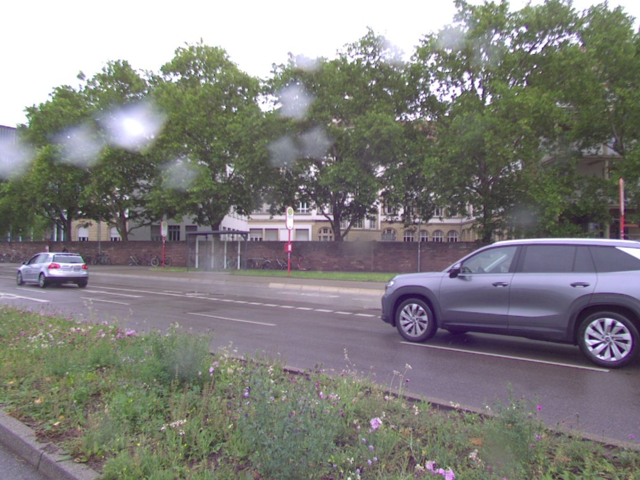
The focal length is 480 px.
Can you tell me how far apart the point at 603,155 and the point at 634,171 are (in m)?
15.4

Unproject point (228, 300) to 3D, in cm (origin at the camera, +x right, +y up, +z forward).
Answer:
(-302, -194, 1581)

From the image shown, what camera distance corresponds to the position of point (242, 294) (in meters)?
18.7

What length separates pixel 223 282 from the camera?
23444mm

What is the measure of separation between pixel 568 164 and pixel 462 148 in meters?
14.6

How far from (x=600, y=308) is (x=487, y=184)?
102 feet

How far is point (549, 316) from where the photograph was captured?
21.0 ft

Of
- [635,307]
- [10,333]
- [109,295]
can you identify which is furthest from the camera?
[109,295]

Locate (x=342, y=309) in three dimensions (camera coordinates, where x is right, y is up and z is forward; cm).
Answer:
(64, -191, 1355)

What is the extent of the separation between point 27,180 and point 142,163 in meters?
11.1

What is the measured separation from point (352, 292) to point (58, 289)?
40.4ft

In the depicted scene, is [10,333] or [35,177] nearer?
[10,333]

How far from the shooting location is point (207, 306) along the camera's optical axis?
44.9 feet

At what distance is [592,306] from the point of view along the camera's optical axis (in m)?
6.03

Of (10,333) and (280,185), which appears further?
(280,185)

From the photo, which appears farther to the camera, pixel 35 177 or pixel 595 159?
pixel 595 159

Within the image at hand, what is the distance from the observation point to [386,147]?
2960 cm

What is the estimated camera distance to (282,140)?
31752 mm

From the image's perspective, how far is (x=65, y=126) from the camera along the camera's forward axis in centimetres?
3904

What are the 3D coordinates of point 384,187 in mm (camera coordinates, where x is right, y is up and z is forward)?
(4202, 3341, 30999)

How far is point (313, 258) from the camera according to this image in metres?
37.2

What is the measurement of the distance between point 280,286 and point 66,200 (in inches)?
1171

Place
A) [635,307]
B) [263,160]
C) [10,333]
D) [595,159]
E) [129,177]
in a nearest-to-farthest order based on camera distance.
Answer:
1. [635,307]
2. [10,333]
3. [263,160]
4. [129,177]
5. [595,159]
